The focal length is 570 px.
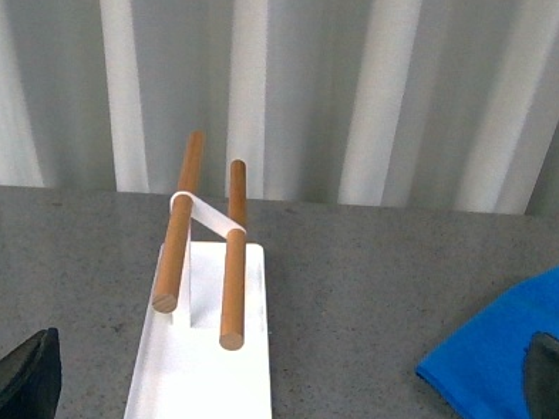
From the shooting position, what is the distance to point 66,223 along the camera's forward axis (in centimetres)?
63.5

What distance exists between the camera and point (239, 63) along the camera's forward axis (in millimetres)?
633

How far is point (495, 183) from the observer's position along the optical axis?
720mm

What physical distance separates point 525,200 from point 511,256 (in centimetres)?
13.9

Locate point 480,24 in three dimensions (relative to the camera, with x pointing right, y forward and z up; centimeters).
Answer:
(22.1, 65.5, 20.4)

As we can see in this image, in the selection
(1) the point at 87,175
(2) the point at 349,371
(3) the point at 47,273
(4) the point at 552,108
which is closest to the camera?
(2) the point at 349,371

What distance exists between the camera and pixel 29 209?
65.7cm

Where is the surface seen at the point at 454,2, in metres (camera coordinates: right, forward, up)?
(0.185, 0.627, 0.220)

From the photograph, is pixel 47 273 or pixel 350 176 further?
pixel 350 176

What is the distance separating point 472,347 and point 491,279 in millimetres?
145

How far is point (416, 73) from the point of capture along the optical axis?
64.6 cm

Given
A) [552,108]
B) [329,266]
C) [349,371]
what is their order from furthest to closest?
1. [552,108]
2. [329,266]
3. [349,371]

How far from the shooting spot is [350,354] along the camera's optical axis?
1.598 ft

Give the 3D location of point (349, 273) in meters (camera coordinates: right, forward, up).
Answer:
(0.071, 0.594, -0.067)

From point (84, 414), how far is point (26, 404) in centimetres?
36.3

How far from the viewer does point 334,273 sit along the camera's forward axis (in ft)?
1.942

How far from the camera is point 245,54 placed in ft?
2.051

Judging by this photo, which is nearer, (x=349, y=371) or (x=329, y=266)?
(x=349, y=371)

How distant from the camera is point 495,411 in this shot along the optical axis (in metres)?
0.420

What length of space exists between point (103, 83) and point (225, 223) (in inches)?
12.73

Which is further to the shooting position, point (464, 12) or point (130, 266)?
point (464, 12)

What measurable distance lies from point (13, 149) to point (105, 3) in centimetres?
22.3

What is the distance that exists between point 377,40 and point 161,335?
384 millimetres
